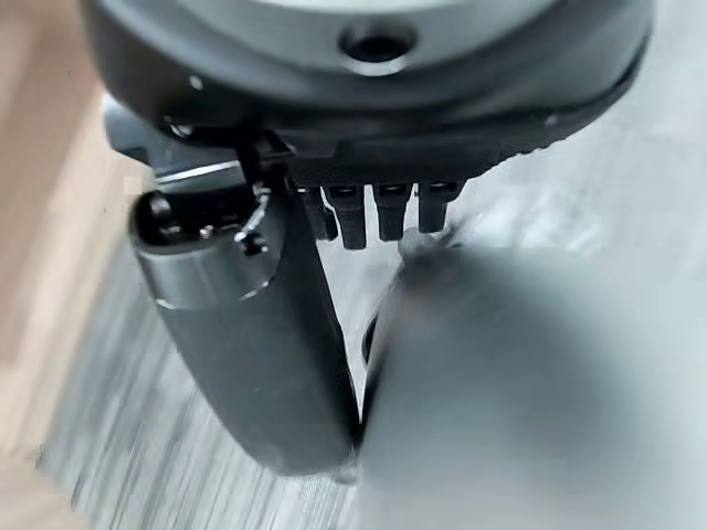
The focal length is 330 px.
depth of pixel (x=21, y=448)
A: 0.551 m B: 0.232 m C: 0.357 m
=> A: 0.551 m
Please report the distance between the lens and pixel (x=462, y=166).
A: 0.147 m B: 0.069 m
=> B: 0.069 m
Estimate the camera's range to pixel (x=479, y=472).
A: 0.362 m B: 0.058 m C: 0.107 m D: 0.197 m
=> B: 0.058 m
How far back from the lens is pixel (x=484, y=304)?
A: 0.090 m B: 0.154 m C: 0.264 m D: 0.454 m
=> A: 0.090 m
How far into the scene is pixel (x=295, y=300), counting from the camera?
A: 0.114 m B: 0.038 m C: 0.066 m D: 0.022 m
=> C: 0.066 m
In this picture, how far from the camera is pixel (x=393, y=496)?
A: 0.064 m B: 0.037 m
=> A: 0.064 m
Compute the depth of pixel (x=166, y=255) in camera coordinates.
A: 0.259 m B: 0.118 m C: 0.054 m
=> C: 0.054 m
